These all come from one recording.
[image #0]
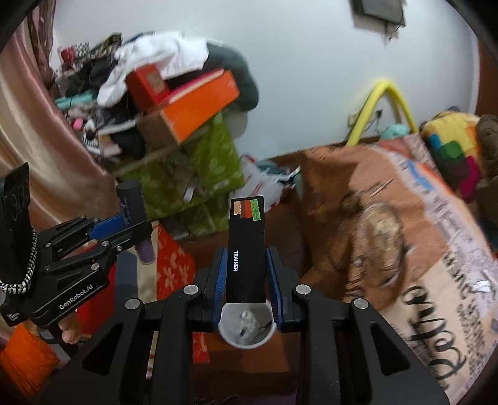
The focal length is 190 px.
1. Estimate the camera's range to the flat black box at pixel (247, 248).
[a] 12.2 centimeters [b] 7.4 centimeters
[a]
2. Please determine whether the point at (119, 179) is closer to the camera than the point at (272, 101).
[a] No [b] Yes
[b]
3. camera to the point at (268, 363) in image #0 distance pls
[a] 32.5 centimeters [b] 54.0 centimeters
[b]
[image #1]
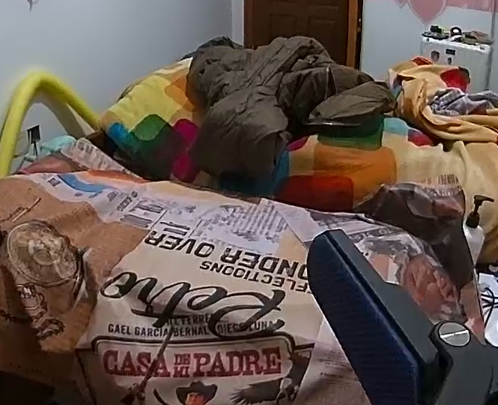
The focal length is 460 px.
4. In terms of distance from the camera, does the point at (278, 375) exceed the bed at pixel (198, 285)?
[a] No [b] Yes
[a]
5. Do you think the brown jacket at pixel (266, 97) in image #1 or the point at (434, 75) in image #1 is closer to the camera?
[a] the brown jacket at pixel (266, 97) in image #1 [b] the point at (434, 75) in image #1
[a]
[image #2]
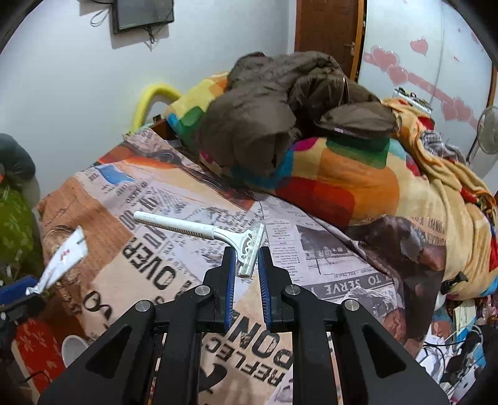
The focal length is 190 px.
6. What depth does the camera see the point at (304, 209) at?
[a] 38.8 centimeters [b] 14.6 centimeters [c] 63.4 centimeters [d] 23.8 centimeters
[a]
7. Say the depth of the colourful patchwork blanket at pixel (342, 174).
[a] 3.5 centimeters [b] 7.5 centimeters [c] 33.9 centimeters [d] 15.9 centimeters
[c]
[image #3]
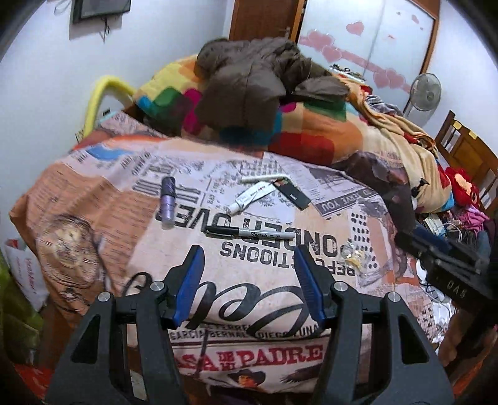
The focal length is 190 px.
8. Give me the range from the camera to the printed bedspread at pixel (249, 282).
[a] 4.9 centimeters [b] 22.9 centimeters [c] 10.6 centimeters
[b]
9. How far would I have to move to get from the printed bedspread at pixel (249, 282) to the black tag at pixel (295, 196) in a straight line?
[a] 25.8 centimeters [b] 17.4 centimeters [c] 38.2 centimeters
[b]
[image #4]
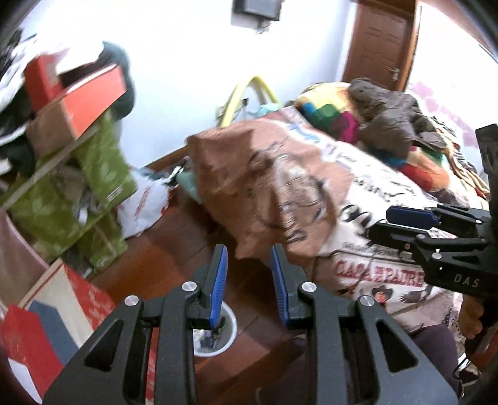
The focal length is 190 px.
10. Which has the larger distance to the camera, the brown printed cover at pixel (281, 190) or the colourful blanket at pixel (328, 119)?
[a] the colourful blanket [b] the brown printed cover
[a]
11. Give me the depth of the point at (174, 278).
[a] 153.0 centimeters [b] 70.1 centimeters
[b]
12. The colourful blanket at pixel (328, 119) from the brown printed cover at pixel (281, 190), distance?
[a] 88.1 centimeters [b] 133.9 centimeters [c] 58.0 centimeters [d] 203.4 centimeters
[c]
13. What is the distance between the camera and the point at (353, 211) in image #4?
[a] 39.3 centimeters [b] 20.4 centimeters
[a]
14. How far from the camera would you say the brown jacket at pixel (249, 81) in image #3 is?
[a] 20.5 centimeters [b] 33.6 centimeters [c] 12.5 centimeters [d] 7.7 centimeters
[b]
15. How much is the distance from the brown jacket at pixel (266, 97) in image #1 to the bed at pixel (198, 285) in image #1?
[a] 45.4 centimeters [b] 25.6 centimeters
[a]
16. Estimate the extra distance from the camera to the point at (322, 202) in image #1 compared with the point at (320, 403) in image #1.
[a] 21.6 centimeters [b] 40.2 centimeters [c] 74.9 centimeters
[b]
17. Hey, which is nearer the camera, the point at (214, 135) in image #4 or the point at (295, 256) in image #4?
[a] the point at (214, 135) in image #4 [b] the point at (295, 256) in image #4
[b]
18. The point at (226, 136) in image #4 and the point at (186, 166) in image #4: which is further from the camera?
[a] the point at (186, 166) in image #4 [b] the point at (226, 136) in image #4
[a]
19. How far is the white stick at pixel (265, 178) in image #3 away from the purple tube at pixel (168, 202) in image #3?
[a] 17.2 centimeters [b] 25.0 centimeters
[a]
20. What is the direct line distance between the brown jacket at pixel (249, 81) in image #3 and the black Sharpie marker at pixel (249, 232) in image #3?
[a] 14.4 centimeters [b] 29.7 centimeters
[b]
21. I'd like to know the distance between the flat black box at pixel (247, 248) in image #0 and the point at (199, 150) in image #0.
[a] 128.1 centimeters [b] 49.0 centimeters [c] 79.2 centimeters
[b]
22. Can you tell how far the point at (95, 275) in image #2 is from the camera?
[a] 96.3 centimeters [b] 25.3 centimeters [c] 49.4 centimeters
[b]
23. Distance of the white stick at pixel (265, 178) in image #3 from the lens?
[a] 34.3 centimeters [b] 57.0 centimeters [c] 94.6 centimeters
[a]
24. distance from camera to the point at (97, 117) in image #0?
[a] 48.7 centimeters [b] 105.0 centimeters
[a]
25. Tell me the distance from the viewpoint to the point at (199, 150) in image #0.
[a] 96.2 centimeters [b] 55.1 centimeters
[b]
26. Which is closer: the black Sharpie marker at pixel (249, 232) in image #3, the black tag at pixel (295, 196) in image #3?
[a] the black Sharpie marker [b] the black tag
[a]
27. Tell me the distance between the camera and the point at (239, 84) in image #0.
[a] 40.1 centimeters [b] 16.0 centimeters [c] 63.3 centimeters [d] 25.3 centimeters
[c]
